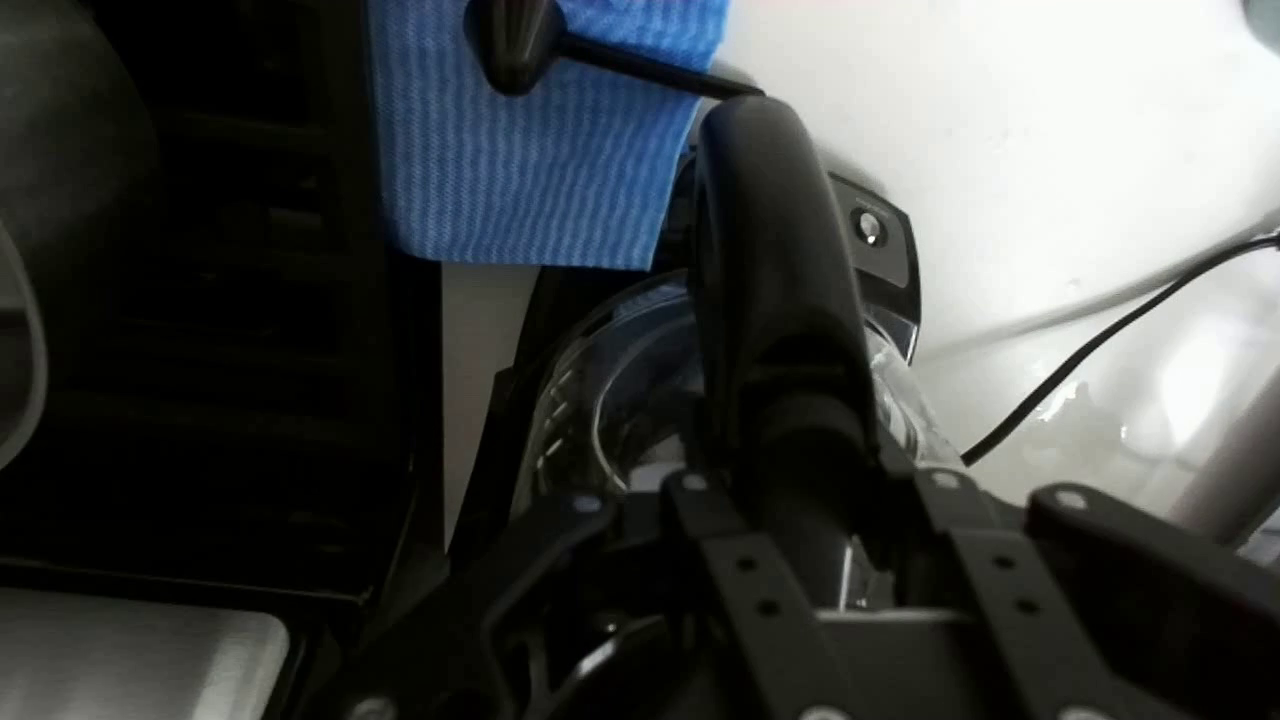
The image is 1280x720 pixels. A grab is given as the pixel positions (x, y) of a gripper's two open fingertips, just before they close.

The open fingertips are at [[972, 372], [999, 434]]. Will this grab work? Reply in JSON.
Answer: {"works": true}

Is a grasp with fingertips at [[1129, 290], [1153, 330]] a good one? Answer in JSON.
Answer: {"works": false, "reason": "off_balance"}

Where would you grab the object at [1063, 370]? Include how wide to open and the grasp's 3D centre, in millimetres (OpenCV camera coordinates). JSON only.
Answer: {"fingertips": [[1009, 351], [1059, 393]], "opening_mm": 39, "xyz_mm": [188, 4, 352]}

